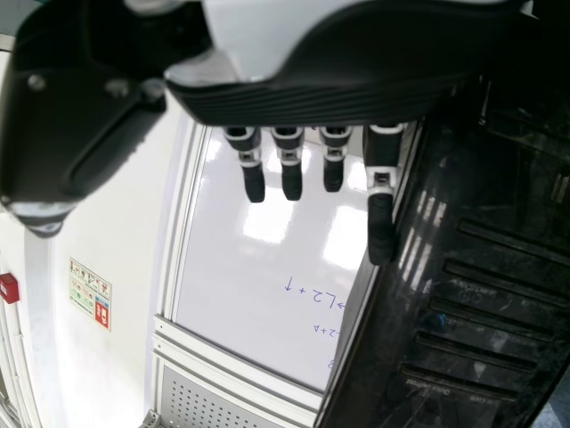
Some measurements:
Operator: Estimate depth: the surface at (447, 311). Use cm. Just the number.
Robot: 7.7
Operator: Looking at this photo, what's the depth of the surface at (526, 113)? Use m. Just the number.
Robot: 0.064
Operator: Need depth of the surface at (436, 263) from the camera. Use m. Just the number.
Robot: 0.076
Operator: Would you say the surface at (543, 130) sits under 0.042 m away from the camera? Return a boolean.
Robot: False
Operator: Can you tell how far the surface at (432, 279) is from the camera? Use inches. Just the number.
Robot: 3.0
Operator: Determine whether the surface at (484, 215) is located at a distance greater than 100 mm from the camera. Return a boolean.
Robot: False
